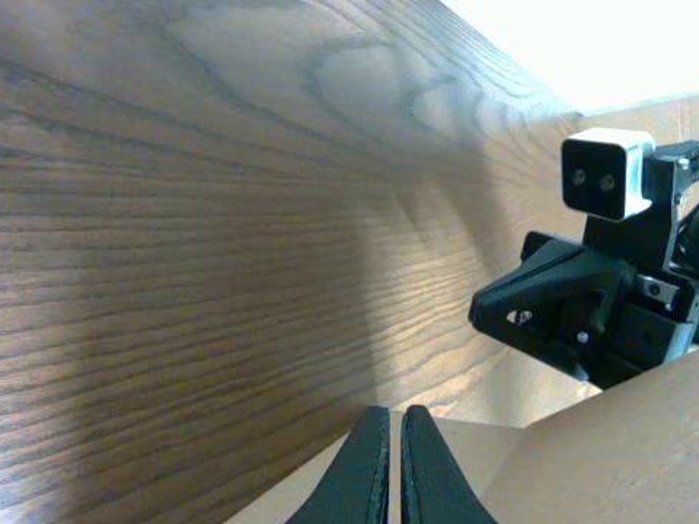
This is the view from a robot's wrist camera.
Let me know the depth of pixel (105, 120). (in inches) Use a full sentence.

The camera is separated from pixel (105, 120) by 7.1 inches.

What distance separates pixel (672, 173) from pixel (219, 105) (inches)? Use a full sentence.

Measured in 3D, the distance from pixel (672, 173) to pixel (219, 105) is 8.7 inches.

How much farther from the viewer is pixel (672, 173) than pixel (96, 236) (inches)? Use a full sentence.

Pixel (672, 173) is farther from the camera than pixel (96, 236) by 1.8 inches.

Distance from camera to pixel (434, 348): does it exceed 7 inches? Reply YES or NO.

YES

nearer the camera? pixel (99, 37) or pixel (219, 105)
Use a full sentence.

Between pixel (99, 37) and pixel (219, 105), the one that comes first in depth is pixel (99, 37).

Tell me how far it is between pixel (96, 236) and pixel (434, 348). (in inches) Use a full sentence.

Pixel (434, 348) lies at a distance from pixel (96, 236) of about 10.7 inches.

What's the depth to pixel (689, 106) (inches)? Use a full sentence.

From where the picture was taken, pixel (689, 106) is about 32.2 inches away.

